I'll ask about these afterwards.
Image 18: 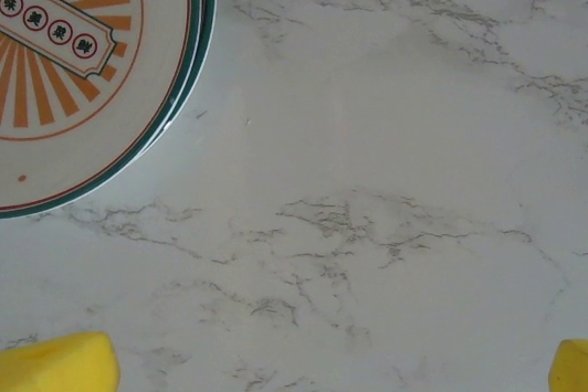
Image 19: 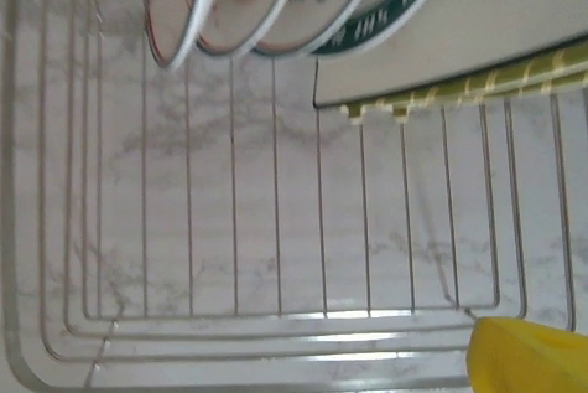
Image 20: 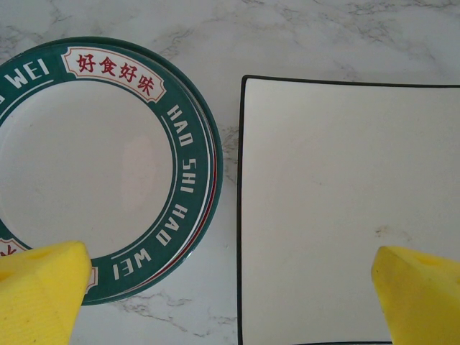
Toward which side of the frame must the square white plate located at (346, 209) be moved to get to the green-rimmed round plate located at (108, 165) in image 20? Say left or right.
left
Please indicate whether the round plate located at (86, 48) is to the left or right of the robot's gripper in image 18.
left
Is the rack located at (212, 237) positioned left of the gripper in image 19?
Yes
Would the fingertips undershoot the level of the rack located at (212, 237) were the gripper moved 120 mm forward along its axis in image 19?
Yes
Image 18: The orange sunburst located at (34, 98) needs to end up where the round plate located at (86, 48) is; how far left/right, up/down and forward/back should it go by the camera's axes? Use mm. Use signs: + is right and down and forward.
27, -24, -1
